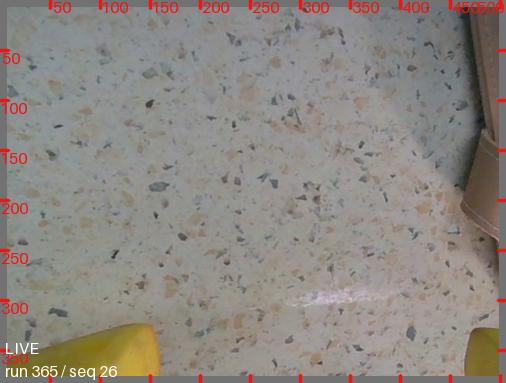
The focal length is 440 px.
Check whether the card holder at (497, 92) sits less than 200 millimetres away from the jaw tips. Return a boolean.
True
